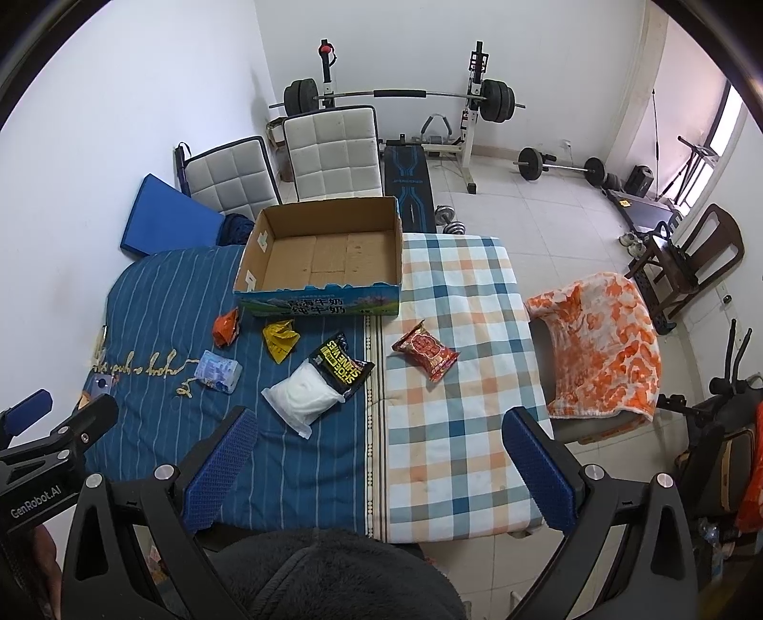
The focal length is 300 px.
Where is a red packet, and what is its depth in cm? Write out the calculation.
Position in the image: (425, 351)
Opposite edges: (406, 334), (447, 371)
Span in the image = √((447 - 406)² + (371 - 334)²) = 55 px
Real span ≈ 11.4 cm
Distance = focal length · real span / span in the image = 300 · 11.4 / 55 = 62.2 cm
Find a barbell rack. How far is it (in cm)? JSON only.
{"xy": [401, 94], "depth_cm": 157.1}
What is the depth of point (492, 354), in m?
0.596
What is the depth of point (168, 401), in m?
0.573
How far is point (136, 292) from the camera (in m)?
0.690
